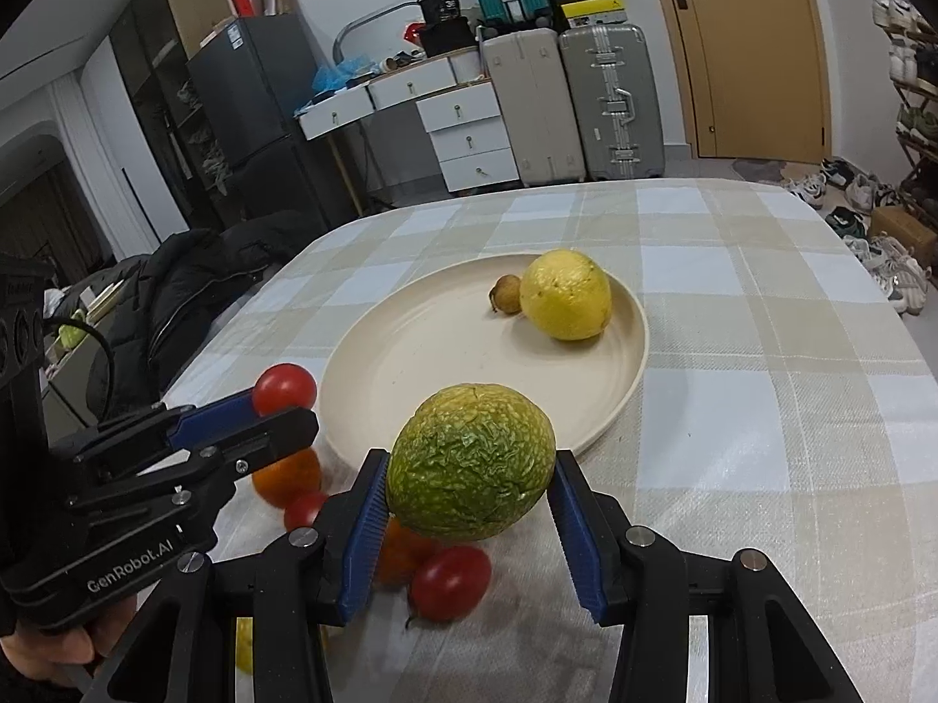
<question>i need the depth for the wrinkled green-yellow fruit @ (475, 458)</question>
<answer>Approximately 0.101 metres</answer>
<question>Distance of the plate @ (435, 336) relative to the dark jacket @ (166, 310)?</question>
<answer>Approximately 0.722 metres</answer>
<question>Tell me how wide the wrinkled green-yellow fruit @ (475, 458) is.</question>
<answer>Approximately 0.046 metres</answer>
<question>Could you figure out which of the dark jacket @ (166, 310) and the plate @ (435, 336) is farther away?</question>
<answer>The dark jacket</answer>
